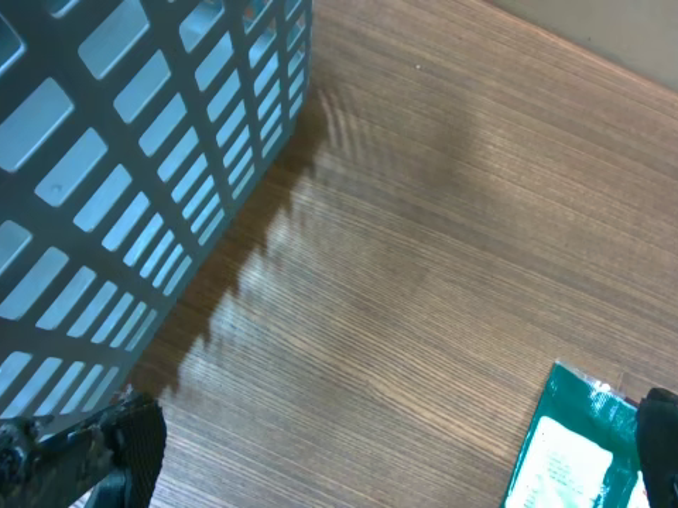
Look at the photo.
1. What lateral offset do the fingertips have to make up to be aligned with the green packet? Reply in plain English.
That's 11.4 cm to the right.
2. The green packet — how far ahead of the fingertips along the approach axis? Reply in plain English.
About 13.6 cm, forward only.
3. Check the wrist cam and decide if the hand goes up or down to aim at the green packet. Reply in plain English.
I'd say down.
